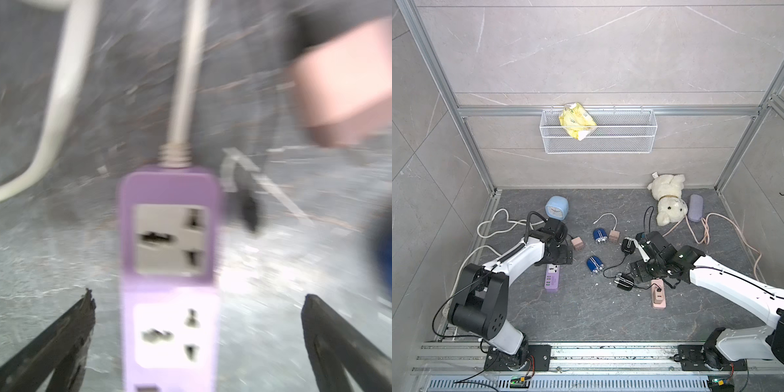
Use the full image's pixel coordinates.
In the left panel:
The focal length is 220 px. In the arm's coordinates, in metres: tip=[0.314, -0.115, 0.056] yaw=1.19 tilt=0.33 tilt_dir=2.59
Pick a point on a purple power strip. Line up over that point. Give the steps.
Purple power strip: pixel (168, 237)
Spot straight below the gripper: (196, 284)
Gap right in the image: about -0.014 m
Gap up in the image: about 0.025 m
Image right, in the arm's axes = (cos(yaw), sin(yaw)) = (cos(1.19), sin(1.19)) = (0.372, 0.928)
Image up, in the arm's axes = (-sin(yaw), cos(yaw)) = (-0.928, 0.372)
Move = gap right * image right + gap up * image up = -0.014 * (0.372, 0.928) + 0.025 * (-0.928, 0.372) = (-0.028, -0.004) m
New position = tip + move = (0.314, -0.115) + (-0.028, -0.004) = (0.286, -0.119) m
Distance to move = sqrt((-0.028)^2 + (-0.004)^2) = 0.028 m
Already lined up (within 0.02 m)? 0.028 >= 0.02, so no
